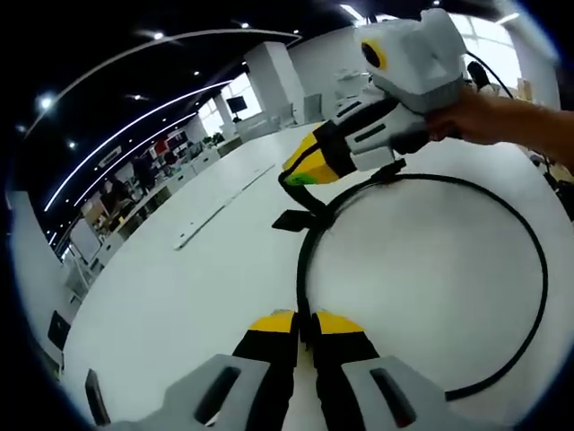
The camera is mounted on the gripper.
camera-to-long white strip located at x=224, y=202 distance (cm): 35.6
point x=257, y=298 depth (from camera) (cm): 15.3
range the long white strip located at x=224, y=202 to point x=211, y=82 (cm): 563.9
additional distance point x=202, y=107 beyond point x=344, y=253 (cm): 503.3
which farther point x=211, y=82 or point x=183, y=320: point x=211, y=82
